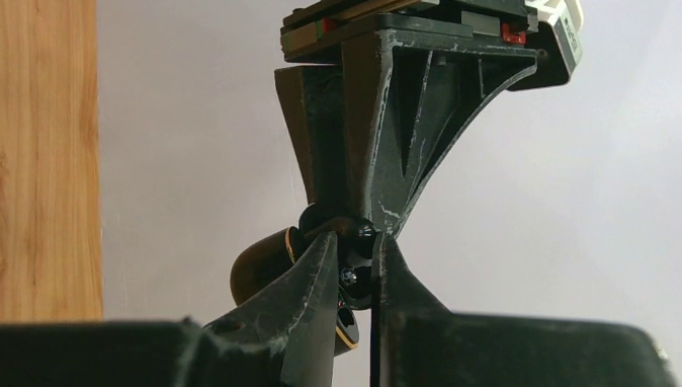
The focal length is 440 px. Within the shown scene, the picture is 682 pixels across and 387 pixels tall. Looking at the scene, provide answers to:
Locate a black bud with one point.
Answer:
[349,280]

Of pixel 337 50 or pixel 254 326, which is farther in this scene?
pixel 337 50

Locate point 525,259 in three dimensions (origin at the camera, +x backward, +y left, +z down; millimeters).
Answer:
(-470, -205, 74)

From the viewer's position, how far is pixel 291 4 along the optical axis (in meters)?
0.570

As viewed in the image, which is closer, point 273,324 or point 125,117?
point 273,324

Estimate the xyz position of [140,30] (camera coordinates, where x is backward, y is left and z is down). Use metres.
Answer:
(-0.587, 0.265, -0.215)

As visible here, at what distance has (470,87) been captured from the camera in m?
0.180

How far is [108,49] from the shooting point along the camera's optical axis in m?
0.586

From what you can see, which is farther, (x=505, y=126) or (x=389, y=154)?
(x=505, y=126)

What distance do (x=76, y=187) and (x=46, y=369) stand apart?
0.538 metres

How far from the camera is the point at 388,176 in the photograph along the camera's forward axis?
0.527ft

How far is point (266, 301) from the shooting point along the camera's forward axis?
0.090 metres

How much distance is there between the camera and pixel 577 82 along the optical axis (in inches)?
19.79

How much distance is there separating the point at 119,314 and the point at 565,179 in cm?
53.0

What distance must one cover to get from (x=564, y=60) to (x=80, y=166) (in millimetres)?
510

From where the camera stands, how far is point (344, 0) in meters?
0.148

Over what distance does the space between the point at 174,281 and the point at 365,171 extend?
42.0 cm

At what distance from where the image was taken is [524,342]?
0.105 ft
